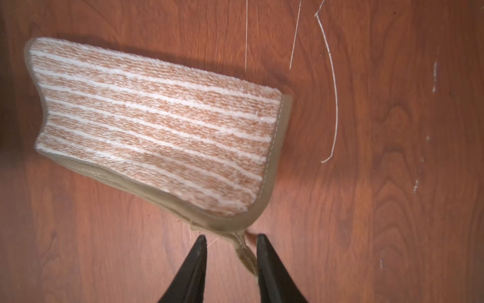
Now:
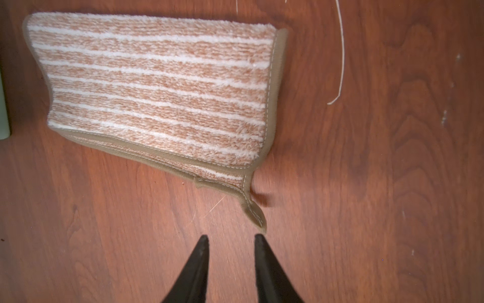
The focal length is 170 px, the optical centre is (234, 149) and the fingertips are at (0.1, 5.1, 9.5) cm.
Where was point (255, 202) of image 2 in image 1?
[249, 246]
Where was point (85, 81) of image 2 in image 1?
[85, 109]
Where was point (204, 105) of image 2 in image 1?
[203, 148]
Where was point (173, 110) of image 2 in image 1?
[173, 150]
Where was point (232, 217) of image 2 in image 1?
[225, 258]
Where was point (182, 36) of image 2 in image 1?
[193, 84]
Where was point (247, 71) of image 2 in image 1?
[254, 123]
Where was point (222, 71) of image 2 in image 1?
[228, 120]
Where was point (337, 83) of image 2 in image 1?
[330, 145]
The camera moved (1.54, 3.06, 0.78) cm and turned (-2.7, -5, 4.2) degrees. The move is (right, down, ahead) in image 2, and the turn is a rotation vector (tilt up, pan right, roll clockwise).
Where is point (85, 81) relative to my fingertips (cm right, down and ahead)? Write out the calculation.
Same point in image 1: (85, 109)
Lens distortion: small
With the camera's turn undone = (85, 109) rotated by (2.7, 5, -4.2) degrees = (106, 113)
Shift in y = 113 - 81 = 32 px
Pixels from centre = 113 - 149 = -36 px
Depth = (focal length × move down - pixels from centre × move ahead) / shift = (170 × 3.06 - (-36) × 0.78) / 32 = (520.2 - (-28.08)) / 32 = 548.28 / 32 = 17.1 cm
Right of the camera ≈ -15.1 cm
Down from the camera ≈ -6.4 cm
Offset = (right, down, depth) - fingertips = (-15.1, -6.4, 17.1) - (0.1, 5.1, 9.5) = (-15.2, -11.5, 7.6) cm
Is that point where the fingertips would close? no
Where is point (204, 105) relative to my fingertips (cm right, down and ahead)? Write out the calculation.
Same point in image 1: (203, 148)
Lens distortion: small, but non-square pixels can throw off triangulation
Depth by eye ≈ 15.0 cm
Right of the camera ≈ -2.7 cm
Down from the camera ≈ -3.6 cm
Offset = (right, down, depth) - fingertips = (-2.7, -3.6, 15.0) - (0.1, 5.1, 9.5) = (-2.8, -8.7, 5.5) cm
Is that point where the fingertips would close? no
